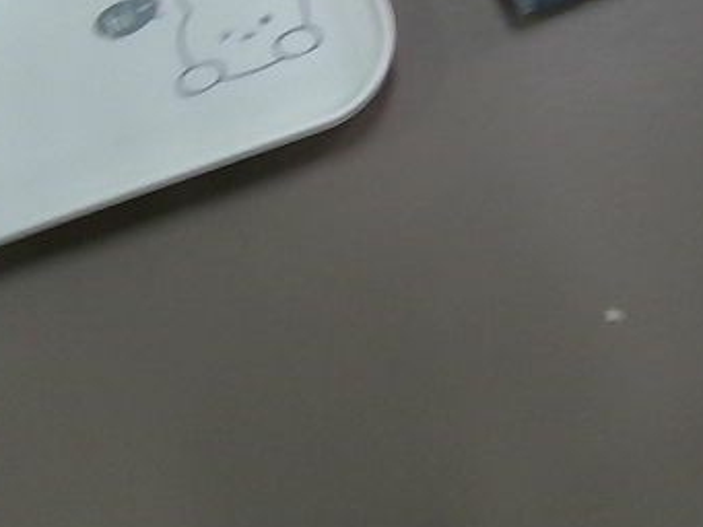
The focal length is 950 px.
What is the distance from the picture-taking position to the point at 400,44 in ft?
1.188

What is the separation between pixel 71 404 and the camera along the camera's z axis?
36.7 centimetres

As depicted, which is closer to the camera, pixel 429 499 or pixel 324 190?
pixel 429 499

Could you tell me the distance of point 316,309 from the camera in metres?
0.351

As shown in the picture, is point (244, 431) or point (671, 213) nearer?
point (671, 213)

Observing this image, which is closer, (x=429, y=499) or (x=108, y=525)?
(x=429, y=499)

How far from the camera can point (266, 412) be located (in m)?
0.349

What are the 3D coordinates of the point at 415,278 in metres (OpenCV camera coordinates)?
(0.023, 0.005, 0.345)

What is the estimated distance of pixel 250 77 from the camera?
1.221 ft

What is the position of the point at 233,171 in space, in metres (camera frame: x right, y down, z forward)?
(-0.045, -0.036, 0.369)

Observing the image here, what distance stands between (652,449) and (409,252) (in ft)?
0.350

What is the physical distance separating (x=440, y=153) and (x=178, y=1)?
0.128m

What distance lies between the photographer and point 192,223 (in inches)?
14.52

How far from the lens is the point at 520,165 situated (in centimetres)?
34.3

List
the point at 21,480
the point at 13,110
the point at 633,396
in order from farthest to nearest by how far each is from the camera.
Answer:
1. the point at 13,110
2. the point at 21,480
3. the point at 633,396

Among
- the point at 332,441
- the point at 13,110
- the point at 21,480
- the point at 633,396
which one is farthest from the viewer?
the point at 13,110

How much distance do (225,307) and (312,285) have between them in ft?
0.111

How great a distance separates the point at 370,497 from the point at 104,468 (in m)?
0.099

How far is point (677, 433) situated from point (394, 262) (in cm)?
11.2

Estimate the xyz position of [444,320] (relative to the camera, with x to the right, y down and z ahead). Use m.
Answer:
(0.033, 0.020, 0.340)

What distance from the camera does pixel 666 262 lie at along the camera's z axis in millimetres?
325

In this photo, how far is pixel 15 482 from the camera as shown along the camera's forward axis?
14.42 inches

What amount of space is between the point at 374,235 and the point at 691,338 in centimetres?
11.6
